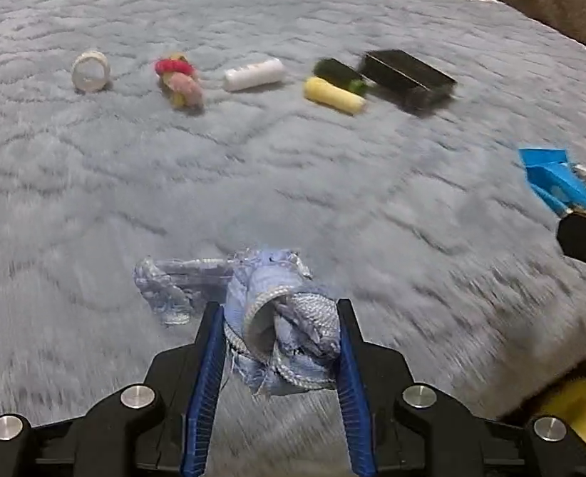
The range offset of the pink-yellow toy @ (179,78) beyond the crumpled blue-white cloth scrap @ (279,323) is eight inches.
In camera coordinates, the yellow spool @ (335,94) has a depth of fourteen inches.
Seen from the camera, of the spot at (21,402) and the black box @ (408,78) the further one is the black box @ (408,78).
Measured point to point, the crumpled blue-white cloth scrap @ (279,323) and the black box @ (408,78) are twelve inches apart.
Of the two, the spot at (325,236) and the white spool @ (254,73), the one nearest the camera is the spot at (325,236).
Of the spot at (565,273) and the white tape roll @ (90,71), the more remote from the camera is the white tape roll @ (90,71).
